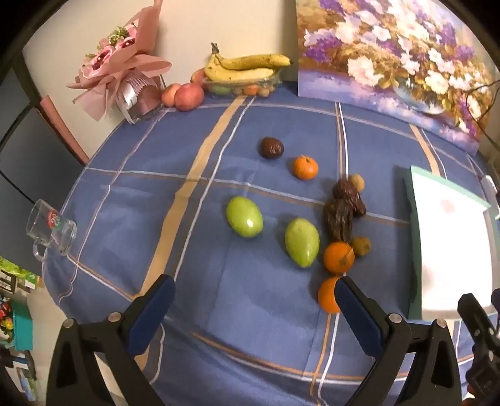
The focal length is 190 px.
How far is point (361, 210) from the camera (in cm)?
21.7
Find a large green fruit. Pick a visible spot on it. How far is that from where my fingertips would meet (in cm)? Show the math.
Where the fingertips would meet: pixel (252, 268), depth ≈ 13.1 cm
Large green fruit: pixel (301, 236), depth ≈ 19.4 cm
Forward = object depth - fingertip depth = 19.4 - 13.1 = 6.3 cm
Right of the fingertips ≈ 5.0 cm
Down from the fingertips ≈ -1.7 cm
Total distance = sqrt(forward^2 + right^2 + down^2) = sqrt(6.3^2 + 5.0^2 + (-1.7)^2) = 8.2 cm
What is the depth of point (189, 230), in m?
0.247
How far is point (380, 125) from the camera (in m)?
0.307
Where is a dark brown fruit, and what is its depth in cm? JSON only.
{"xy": [271, 147], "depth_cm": 27.0}
